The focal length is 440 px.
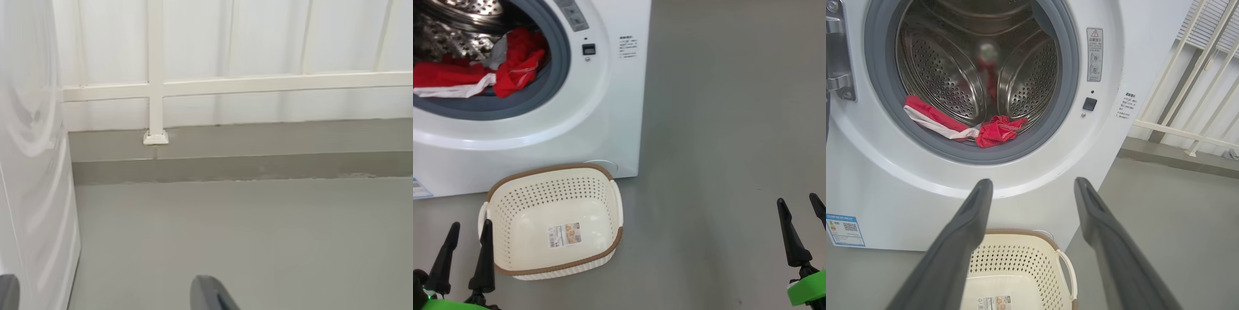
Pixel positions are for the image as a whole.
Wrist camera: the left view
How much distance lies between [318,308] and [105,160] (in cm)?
60.4

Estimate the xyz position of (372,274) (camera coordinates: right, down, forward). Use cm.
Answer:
(28.1, 21.1, 82.5)

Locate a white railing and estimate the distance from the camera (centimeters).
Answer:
(321, 81), 122.8 centimeters

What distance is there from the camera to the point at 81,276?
76.7 cm

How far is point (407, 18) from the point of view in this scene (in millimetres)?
1240

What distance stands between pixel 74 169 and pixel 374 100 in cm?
84.1

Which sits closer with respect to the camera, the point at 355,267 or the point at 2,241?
the point at 2,241

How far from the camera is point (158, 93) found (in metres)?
1.157

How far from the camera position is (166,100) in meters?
1.277

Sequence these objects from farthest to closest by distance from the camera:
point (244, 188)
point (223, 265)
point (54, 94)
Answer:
1. point (244, 188)
2. point (223, 265)
3. point (54, 94)

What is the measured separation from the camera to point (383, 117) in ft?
4.467

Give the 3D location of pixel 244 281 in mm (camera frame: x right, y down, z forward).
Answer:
(66, 225, 790)

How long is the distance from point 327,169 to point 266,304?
0.509m

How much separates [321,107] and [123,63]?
56.8 cm

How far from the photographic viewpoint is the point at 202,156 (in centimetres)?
112.5

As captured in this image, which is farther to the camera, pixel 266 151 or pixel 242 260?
pixel 266 151

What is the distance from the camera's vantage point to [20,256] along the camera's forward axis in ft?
1.450

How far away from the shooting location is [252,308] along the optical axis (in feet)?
2.389
